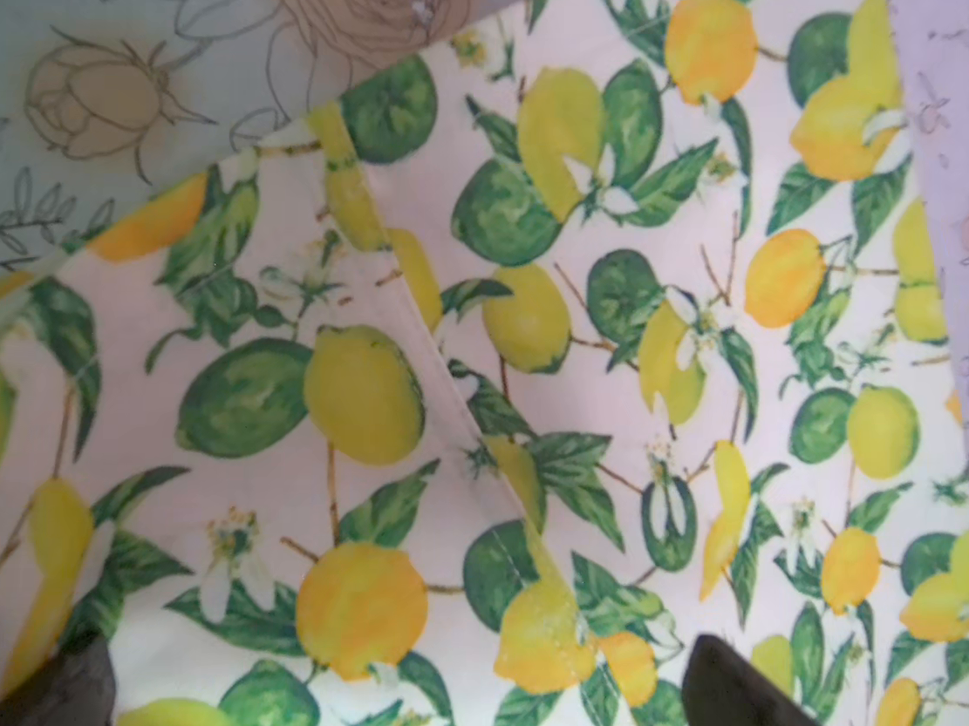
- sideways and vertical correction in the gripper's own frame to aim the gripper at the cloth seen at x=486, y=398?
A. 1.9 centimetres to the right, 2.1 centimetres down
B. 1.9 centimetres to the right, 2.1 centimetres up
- B
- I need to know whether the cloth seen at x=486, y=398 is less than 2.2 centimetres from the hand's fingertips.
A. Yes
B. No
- B
